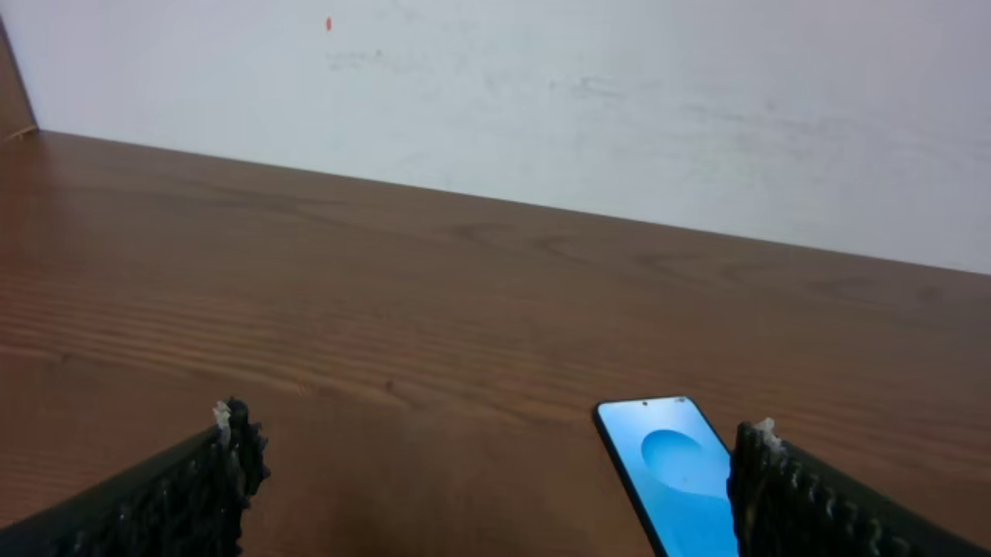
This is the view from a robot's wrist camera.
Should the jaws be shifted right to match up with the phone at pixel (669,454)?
yes

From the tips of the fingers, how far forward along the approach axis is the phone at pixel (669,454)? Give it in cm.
approximately 15.6cm

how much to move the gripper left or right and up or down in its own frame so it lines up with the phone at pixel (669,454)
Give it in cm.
right 10.4cm, down 15.8cm

